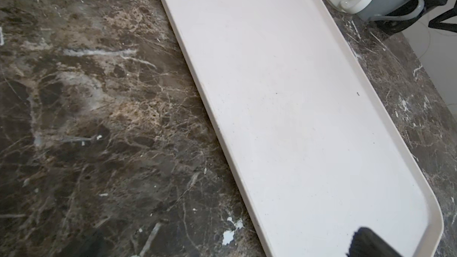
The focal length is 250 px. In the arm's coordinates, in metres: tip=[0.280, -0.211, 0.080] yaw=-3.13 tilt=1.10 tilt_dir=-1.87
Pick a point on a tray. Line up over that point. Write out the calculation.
Tray: at (279, 89)
Going straight down, the gripper lands at: (160, 254)
Gap right in the image ≈ 0.106 m
Gap up in the image ≈ 0.140 m
Image right, in the arm's axes = (cos(yaw), sin(yaw)) = (cos(-3.13), sin(-3.13)) = (-1.000, -0.012)
Image up, in the arm's axes = (-sin(yaw), cos(yaw)) = (0.012, -1.000)
Move = gap right · image right + gap up · image up = 0.106 · (-1.000, -0.012) + 0.140 · (0.012, -1.000) = (-0.104, -0.141) m
Goal = tip + move = (0.280, -0.211) + (-0.104, -0.141) = (0.176, -0.352) m
Length of the move = √((-0.104)² + (-0.141)²) = 0.175 m
Lined up before moving (within 0.02 m)? 0.175 ≥ 0.02, so no
